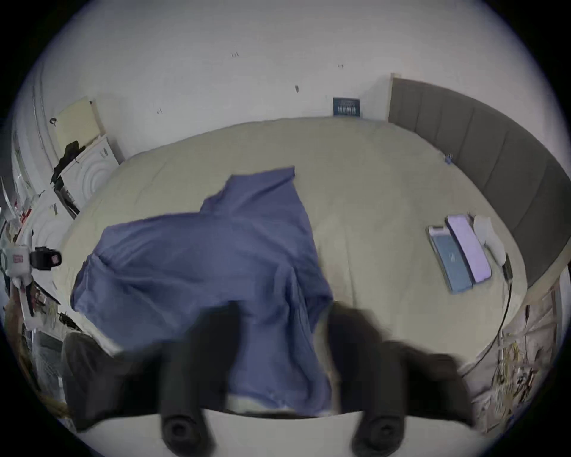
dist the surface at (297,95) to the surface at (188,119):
73.5 centimetres.
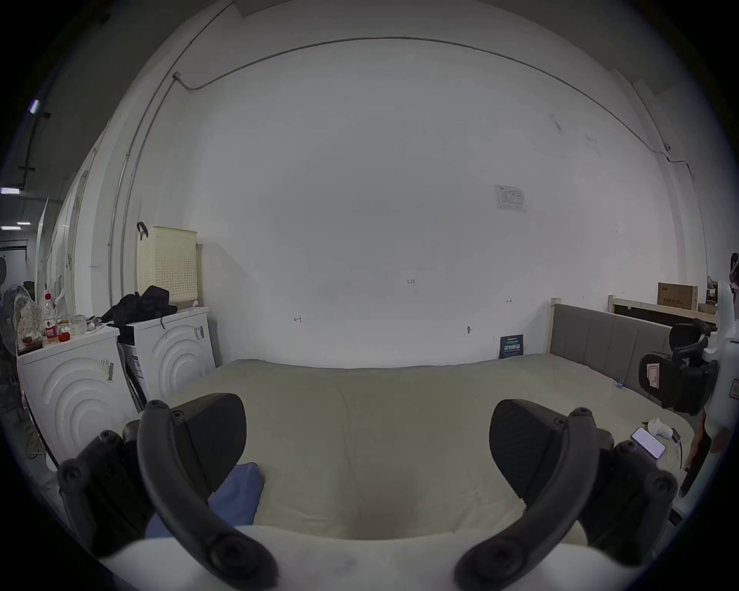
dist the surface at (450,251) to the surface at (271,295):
104.1 centimetres.
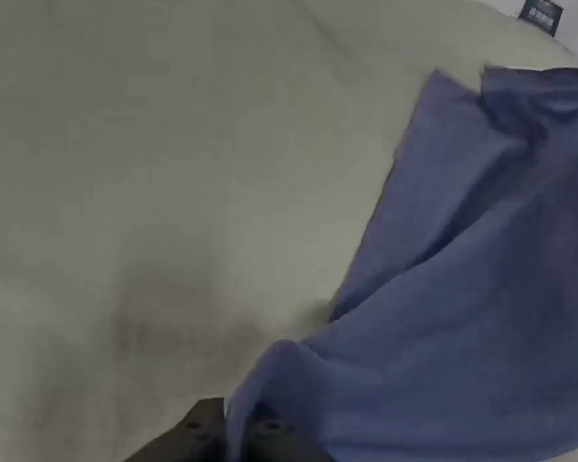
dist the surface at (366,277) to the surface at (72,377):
15.5 centimetres.
